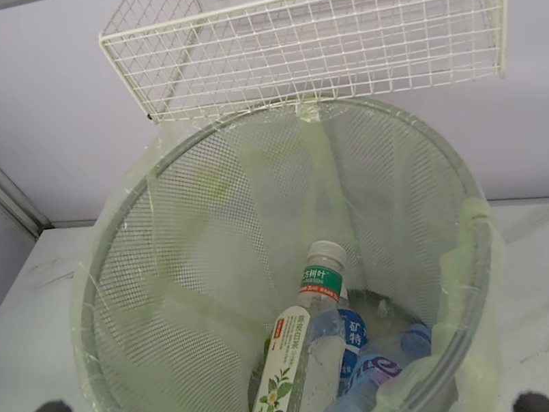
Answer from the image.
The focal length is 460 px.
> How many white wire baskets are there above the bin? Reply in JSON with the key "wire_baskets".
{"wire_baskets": 1}
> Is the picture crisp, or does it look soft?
The picture looks somewhat soft, with fine details a little blurred.
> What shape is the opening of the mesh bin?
The bin's opening is round.
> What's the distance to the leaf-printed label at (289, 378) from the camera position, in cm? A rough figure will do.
about 40 cm
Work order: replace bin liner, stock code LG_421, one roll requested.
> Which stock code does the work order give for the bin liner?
LG_421
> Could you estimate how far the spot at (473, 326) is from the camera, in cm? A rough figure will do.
about 23 cm
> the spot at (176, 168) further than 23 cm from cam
yes
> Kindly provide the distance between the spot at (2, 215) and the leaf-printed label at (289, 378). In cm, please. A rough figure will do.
about 64 cm
